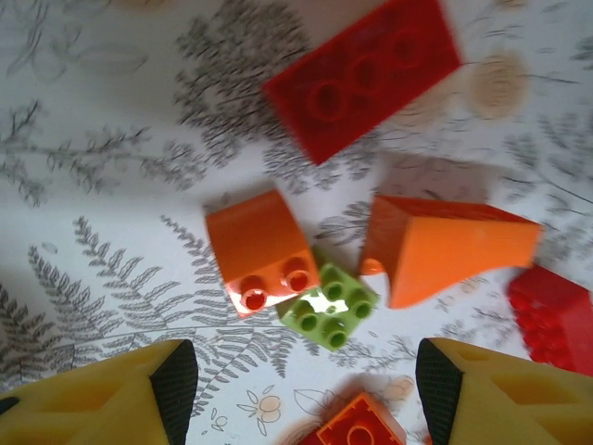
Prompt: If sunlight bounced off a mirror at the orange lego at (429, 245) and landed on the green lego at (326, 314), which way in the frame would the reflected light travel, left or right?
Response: left

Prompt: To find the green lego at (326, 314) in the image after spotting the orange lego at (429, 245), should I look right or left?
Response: left

